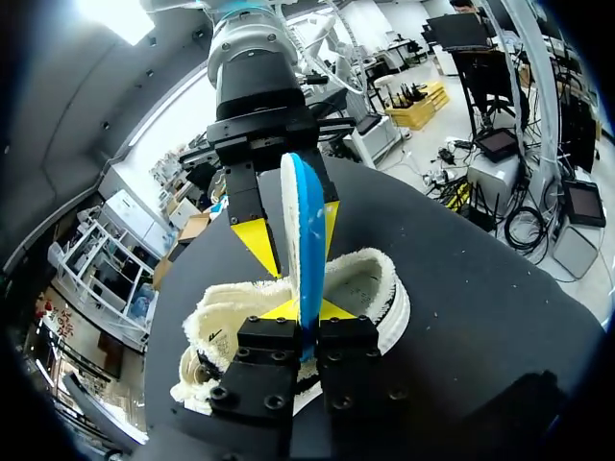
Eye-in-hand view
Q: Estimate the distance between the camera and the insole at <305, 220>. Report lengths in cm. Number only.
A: 7.0
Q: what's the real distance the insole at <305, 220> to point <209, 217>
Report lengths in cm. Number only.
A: 157.3
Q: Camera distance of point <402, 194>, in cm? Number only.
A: 22.9
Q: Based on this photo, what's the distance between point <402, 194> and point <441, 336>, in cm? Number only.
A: 17.0
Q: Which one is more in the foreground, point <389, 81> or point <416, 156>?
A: point <416, 156>
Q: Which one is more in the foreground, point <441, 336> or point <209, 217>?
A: point <441, 336>
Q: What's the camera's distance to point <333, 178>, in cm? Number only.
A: 34.6
